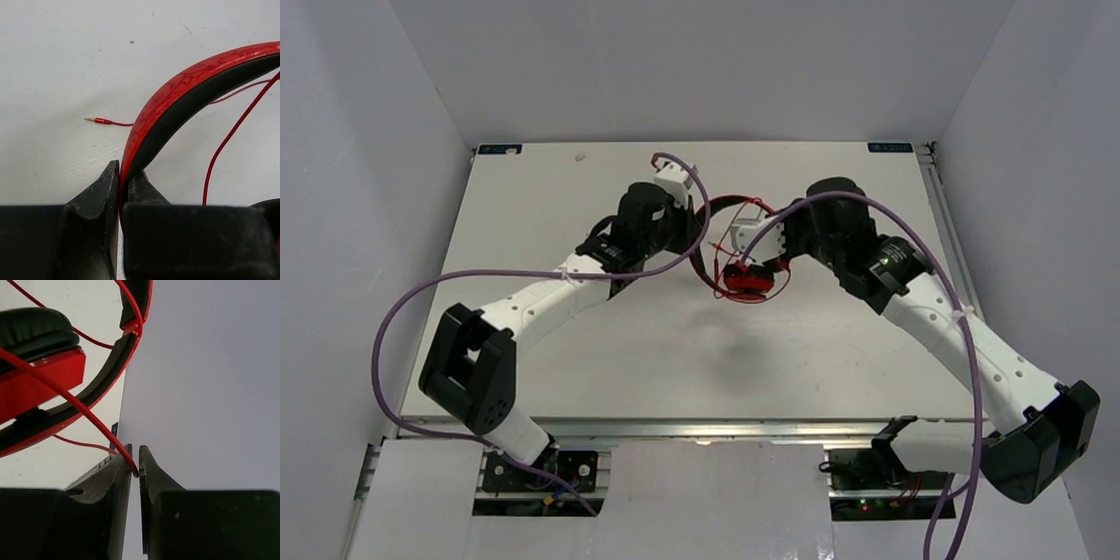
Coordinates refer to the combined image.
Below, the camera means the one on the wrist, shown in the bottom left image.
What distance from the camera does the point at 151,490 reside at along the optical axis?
0.074 meters

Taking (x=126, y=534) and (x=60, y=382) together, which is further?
(x=126, y=534)

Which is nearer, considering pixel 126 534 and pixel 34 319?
pixel 34 319

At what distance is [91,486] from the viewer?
0.261 ft

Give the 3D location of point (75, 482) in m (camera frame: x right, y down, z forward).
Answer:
(-0.174, 0.168, 0.618)

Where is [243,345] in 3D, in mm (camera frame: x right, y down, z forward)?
(218, -156, 475)

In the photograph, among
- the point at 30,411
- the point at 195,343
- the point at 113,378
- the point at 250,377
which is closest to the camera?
the point at 30,411

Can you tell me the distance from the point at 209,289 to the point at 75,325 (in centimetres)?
28.6

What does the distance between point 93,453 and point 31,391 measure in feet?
1.858

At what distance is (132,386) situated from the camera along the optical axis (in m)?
0.649

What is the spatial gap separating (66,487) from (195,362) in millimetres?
449

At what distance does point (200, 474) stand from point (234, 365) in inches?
12.03

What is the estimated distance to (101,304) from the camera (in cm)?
46.4

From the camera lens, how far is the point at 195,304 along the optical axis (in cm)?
49.6

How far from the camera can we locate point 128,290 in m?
0.147

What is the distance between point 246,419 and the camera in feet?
1.709

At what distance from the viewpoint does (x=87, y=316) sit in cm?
44.3
